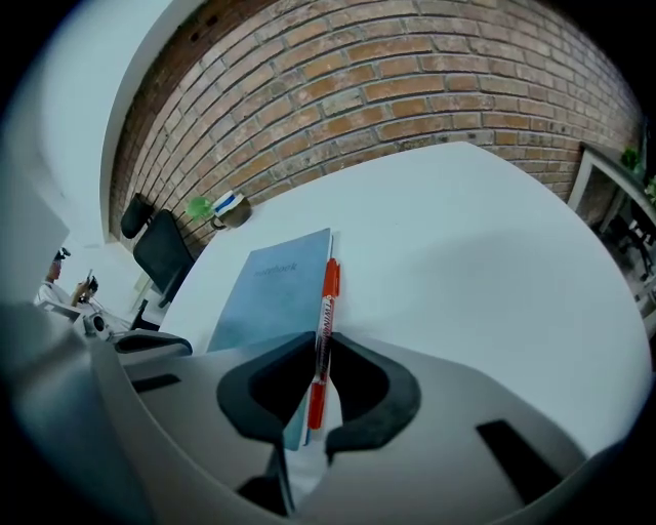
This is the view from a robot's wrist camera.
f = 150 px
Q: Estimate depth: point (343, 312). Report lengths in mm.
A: Its depth is about 134 mm.
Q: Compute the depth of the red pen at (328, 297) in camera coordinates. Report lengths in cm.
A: Somewhere near 13.3 cm.
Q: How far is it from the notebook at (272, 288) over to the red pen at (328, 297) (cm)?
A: Around 7.8 cm, point to point.
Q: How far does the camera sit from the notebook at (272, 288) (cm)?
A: 17.5 cm, roughly.
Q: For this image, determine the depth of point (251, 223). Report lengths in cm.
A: Depth: 37.9 cm.
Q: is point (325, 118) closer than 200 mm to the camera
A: Nope.
